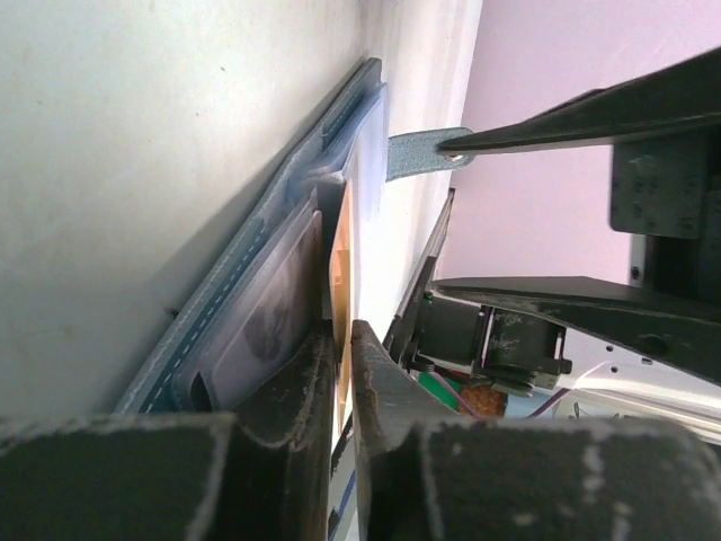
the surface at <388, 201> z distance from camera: 0.266 m.
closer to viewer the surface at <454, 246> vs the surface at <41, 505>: The surface at <41, 505>.
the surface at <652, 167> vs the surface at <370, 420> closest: The surface at <370, 420>.
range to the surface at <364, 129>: 0.151 m.
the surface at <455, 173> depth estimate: 0.752 m.
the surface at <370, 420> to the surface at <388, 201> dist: 0.202 m.
